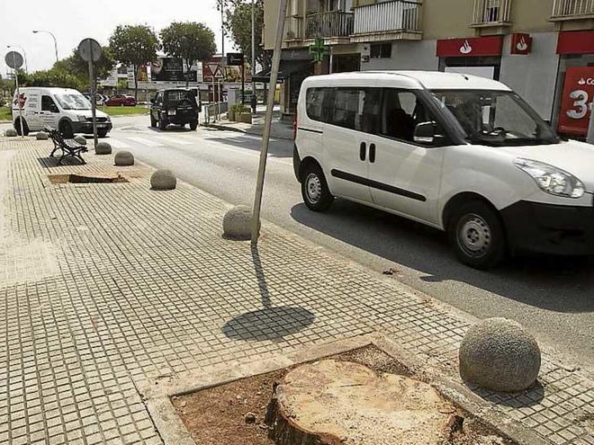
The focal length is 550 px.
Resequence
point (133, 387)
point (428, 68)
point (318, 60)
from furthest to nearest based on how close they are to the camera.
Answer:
point (318, 60) → point (428, 68) → point (133, 387)

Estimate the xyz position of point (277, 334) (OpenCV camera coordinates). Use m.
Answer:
(-0.15, 0.83, 4.08)

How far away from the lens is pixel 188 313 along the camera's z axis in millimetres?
4447

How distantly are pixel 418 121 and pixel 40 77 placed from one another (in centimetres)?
6504

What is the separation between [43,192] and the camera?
960cm

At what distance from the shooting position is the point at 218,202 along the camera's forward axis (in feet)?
29.5

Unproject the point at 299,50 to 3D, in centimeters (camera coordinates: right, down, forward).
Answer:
(10, -868, 2779)

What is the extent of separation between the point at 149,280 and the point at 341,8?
23.7m

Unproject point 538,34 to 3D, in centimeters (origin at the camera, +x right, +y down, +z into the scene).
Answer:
(723, -564, 1683)

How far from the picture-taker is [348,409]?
2.83 m

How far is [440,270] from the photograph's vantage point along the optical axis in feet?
19.3

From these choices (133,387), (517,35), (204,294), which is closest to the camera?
(133,387)

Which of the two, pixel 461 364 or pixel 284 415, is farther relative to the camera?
pixel 461 364

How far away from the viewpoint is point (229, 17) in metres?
57.7

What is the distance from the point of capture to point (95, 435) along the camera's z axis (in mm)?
2855

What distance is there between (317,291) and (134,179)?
24.0ft

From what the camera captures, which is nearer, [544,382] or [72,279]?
[544,382]

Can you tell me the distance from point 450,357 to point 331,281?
1658 millimetres

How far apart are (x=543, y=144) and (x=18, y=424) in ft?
18.7

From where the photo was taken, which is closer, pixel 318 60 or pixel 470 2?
pixel 470 2

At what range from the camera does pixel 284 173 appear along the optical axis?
12.4m

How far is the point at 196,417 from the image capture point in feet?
9.96

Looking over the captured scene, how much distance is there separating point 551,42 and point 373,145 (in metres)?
12.3
